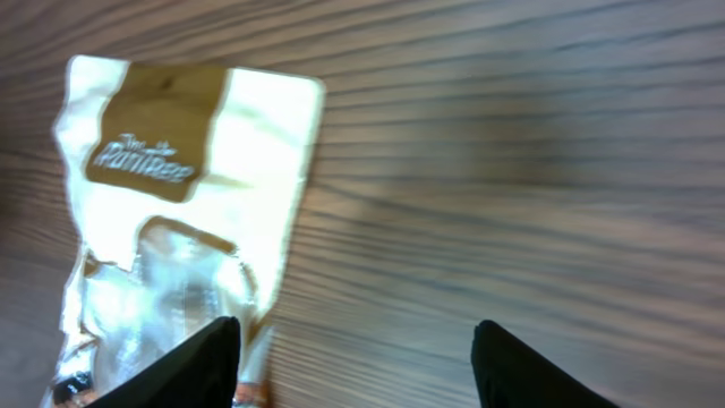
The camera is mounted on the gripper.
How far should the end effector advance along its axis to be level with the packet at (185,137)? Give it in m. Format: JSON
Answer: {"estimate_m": 0.09}
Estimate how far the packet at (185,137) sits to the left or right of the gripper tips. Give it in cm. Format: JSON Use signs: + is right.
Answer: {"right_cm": -8}
